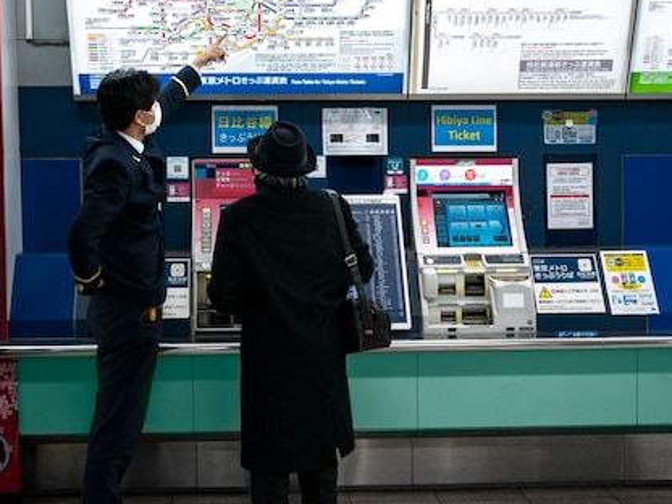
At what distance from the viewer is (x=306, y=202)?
3489mm

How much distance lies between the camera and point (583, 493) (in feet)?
15.6

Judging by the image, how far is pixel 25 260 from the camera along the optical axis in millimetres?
4593

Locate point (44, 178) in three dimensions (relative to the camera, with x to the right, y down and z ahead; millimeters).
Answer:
(-1387, -350, 4836)

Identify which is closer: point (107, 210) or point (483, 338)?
point (107, 210)

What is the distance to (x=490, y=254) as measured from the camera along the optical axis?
4748mm

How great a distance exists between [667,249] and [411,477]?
1.64 meters

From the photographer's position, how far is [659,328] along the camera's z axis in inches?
186

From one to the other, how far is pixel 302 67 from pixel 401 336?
53.5 inches

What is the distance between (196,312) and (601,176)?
2.11 meters

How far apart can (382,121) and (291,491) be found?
1.81 m

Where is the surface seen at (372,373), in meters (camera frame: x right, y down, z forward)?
(0.16, 0.54, 4.52)

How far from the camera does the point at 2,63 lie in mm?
4433

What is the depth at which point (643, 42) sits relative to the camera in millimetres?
4951

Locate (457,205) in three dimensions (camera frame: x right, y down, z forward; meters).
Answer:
(0.58, -0.22, 4.90)

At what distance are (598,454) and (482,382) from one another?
2.55 feet

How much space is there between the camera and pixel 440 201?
4901mm

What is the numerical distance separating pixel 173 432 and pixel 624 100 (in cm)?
270

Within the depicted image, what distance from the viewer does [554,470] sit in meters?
4.83

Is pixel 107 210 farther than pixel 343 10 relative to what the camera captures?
No
